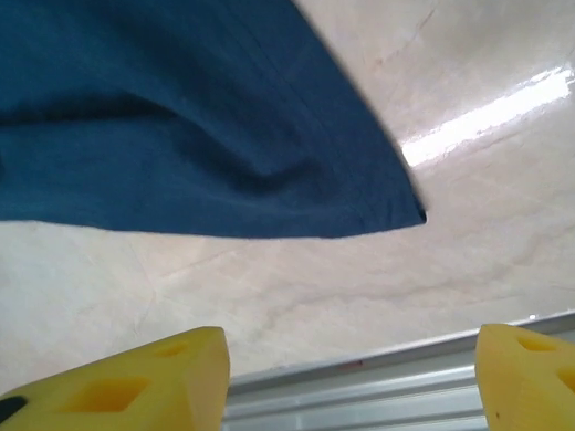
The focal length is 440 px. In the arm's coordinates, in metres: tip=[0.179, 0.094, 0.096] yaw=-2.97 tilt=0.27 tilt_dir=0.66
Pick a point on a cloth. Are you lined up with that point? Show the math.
Cloth: at (173, 100)
Spot straight below the gripper: (403, 148)
Error right in the image ~ -0.092 m
Error up in the image ~ 0.014 m
Image right, in the arm's axes = (cos(yaw), sin(yaw)) = (cos(-2.97), sin(-2.97)) = (-0.985, -0.171)
Image up, in the arm's axes = (-sin(yaw), cos(yaw)) = (0.171, -0.985)
Move = error right * image right + error up * image up = -0.092 * (-0.985, -0.171) + 0.014 * (0.171, -0.985) = (0.093, 0.002) m
Goal = tip + move = (0.179, 0.094) + (0.093, 0.002) = (0.272, 0.096) m
Distance to move = sqrt(0.093**2 + 0.002**2) = 0.093 m
Lined up (within 0.02 m)? 0.093 >= 0.02, so no
